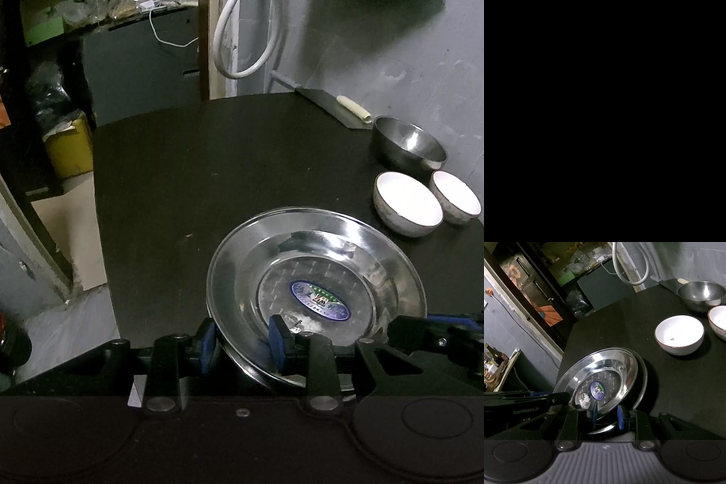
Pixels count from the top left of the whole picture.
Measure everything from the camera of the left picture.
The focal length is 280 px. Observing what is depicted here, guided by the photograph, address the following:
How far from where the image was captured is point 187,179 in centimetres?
31.3

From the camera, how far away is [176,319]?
0.206 m

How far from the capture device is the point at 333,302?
7.57 inches

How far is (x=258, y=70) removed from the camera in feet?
2.191

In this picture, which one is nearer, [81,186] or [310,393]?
[310,393]

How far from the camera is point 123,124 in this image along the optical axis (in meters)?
0.405

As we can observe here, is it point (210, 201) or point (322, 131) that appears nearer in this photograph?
point (210, 201)

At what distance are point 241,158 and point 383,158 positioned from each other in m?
0.207

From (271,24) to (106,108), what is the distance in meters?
0.706

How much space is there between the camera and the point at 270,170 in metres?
0.331

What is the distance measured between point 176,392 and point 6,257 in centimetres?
100.3

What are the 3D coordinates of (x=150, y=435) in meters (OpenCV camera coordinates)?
(-0.019, 0.040, 0.045)

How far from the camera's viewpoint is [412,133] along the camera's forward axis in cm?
36.4

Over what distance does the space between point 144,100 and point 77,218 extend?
2.373 feet

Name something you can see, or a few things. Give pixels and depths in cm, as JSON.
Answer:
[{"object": "oval blue sticker", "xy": [319, 299], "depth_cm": 19.4}]

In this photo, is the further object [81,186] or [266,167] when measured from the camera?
[81,186]

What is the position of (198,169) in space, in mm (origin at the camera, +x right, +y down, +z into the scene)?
(-52, -88, 326)

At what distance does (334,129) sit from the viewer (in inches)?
16.51
